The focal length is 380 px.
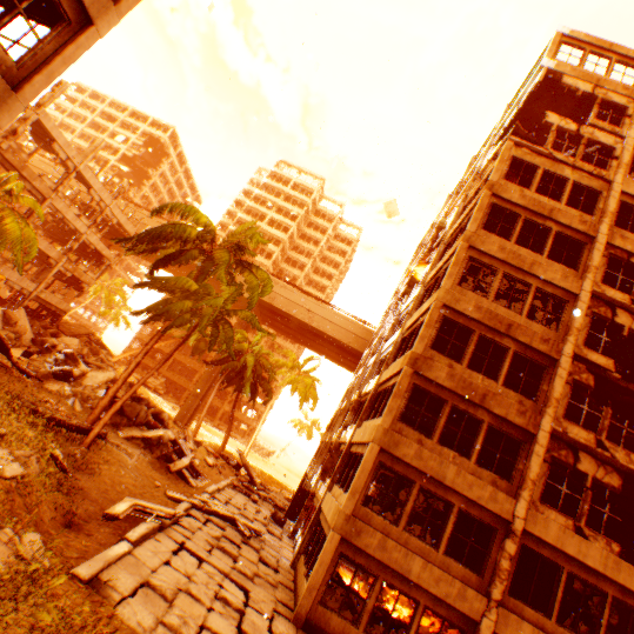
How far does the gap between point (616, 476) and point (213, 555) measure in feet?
45.5

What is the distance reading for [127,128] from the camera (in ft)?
235

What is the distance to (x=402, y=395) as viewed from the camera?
14.1 metres

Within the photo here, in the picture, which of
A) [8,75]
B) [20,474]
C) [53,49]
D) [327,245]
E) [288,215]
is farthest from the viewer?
[327,245]

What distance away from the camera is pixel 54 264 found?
95.5 feet

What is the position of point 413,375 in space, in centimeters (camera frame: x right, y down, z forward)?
(352, 213, 1431)

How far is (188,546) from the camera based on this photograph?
12232 millimetres

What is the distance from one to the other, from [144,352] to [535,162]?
2049cm

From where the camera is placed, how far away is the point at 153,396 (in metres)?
49.4

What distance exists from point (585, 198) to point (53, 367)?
30.8m

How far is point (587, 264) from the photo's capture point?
52.6 feet

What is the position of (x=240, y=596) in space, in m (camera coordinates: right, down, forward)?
(-2.25, 8.02, 11.22)

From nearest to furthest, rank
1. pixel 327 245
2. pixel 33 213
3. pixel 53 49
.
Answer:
pixel 53 49 → pixel 33 213 → pixel 327 245

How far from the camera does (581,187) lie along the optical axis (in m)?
17.6

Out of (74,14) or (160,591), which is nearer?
(74,14)

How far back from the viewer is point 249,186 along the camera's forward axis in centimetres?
7541

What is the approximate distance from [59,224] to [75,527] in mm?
32334

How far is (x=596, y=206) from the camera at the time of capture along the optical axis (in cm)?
1724

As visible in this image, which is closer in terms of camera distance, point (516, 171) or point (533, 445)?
point (533, 445)

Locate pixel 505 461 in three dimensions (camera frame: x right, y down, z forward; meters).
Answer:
(9.89, 7.58, 21.01)

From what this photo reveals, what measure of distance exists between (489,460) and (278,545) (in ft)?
42.0

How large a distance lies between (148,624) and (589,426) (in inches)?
798

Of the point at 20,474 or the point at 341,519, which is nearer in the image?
the point at 20,474
